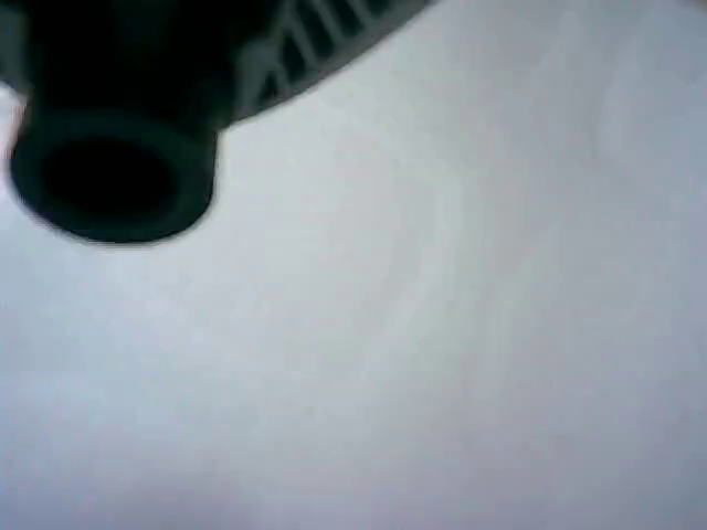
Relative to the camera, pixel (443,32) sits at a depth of 7.1 inches.
